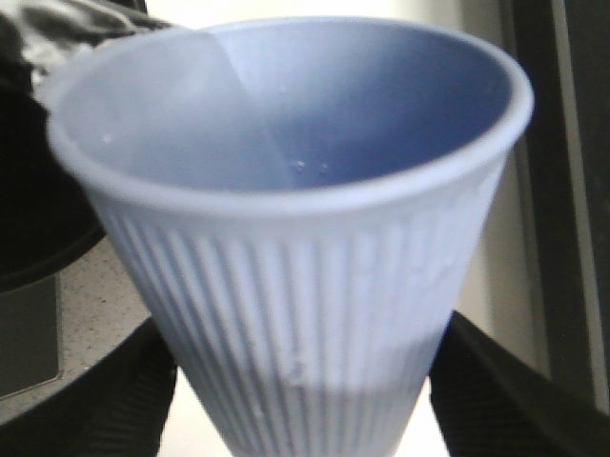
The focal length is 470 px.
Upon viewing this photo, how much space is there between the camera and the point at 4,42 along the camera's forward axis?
0.122m

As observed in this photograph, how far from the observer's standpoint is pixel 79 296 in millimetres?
351

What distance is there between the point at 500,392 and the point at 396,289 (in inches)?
1.03

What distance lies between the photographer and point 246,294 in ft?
0.213

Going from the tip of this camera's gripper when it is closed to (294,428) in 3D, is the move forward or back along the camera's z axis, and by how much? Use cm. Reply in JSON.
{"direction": "back", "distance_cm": 2.5}

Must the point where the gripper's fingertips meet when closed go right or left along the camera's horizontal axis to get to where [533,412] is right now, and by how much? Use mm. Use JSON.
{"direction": "right", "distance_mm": 33}

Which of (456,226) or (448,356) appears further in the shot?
(448,356)

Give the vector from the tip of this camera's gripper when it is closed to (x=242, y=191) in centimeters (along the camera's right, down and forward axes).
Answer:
(-1.9, -3.9, 1.1)

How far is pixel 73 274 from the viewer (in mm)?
348

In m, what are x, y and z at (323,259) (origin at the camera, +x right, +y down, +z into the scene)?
(0.002, 0.005, 0.060)

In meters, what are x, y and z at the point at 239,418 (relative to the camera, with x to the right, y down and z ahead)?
(-0.014, 0.040, 0.094)

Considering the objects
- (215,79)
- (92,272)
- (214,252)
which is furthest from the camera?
(92,272)

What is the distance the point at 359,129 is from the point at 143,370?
0.077 metres

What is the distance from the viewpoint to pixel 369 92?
116 millimetres

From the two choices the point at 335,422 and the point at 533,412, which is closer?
the point at 533,412

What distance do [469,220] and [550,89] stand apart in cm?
25.8

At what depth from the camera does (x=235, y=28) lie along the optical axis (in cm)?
11.5

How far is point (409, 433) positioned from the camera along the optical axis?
9.7 centimetres

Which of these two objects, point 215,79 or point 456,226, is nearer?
point 456,226

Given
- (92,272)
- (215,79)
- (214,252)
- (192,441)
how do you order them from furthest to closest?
(92,272) > (215,79) > (192,441) > (214,252)

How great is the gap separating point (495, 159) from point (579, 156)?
0.272 metres

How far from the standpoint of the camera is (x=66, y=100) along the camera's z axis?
81mm

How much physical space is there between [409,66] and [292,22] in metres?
0.031

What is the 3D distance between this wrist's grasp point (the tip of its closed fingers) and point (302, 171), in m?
0.048

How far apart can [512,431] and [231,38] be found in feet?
0.330

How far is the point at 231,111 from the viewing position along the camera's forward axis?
4.72 inches

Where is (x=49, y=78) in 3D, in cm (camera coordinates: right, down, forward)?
(-7.0, -3.8, 12.6)
